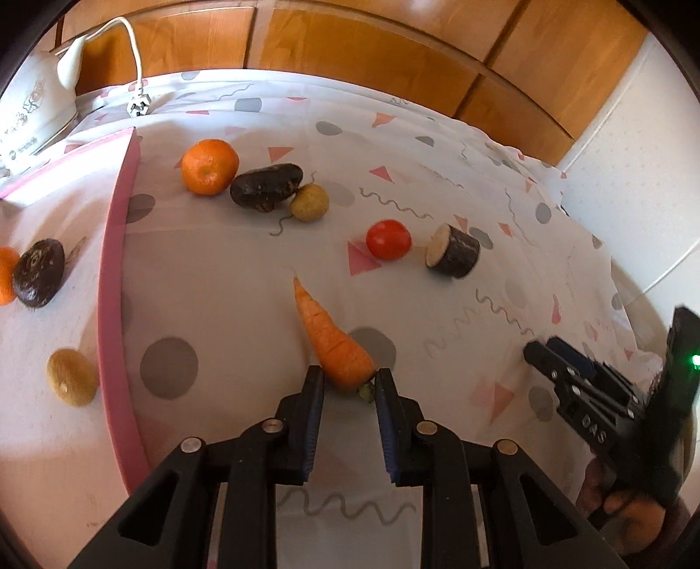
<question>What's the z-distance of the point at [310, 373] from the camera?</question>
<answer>11 centimetres</answer>
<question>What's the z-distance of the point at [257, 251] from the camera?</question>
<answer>15 centimetres</answer>
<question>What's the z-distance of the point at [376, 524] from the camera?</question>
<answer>9 centimetres</answer>
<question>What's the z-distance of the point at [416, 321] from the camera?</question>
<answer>16 centimetres</answer>
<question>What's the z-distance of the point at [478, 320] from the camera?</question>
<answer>18 centimetres</answer>
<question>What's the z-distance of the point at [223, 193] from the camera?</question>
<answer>17 centimetres</answer>
